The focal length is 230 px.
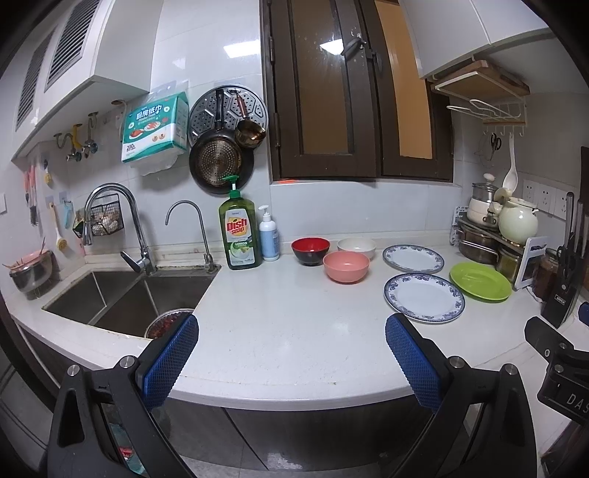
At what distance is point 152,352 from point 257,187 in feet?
2.316

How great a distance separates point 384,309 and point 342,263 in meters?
0.211

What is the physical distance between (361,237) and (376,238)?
0.058 m

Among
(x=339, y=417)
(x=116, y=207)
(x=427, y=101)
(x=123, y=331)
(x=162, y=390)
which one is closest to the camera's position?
(x=162, y=390)

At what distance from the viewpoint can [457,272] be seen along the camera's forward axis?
1.791 feet

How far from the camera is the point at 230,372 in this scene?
334 millimetres

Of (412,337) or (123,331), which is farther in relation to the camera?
(123,331)

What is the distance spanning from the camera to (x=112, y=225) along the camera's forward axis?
2.364ft

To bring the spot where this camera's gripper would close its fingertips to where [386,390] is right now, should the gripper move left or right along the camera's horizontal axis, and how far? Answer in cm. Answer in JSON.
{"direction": "right", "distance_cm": 14.6}

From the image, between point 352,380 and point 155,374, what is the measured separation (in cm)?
32.3

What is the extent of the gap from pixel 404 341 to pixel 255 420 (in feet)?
1.256

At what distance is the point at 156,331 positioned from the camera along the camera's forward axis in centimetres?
64.4

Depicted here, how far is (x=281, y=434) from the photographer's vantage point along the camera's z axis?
1.158ft

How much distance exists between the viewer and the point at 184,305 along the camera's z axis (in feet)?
2.490

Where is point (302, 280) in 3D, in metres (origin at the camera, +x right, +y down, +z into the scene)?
(0.029, 0.084, 0.622)

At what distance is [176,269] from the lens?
2.493 feet

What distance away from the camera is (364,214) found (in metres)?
0.754

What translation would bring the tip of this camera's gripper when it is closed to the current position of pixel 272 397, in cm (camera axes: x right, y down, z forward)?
(-2.8, 18.6, 15.6)

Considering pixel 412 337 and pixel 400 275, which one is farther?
pixel 400 275

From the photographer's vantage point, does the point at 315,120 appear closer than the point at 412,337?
No

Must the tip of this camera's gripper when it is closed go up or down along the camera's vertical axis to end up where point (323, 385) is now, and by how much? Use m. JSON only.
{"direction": "down", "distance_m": 0.174}

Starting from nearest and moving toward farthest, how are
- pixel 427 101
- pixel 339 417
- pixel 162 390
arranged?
pixel 162 390
pixel 339 417
pixel 427 101

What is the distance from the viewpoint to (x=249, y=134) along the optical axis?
61.8 cm

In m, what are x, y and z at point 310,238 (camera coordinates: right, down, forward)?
(0.062, -0.039, 0.751)

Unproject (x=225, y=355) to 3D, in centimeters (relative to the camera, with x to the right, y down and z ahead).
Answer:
(-12.1, 19.3, 37.1)

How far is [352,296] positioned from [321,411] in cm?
29.4

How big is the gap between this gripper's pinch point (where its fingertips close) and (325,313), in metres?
0.370
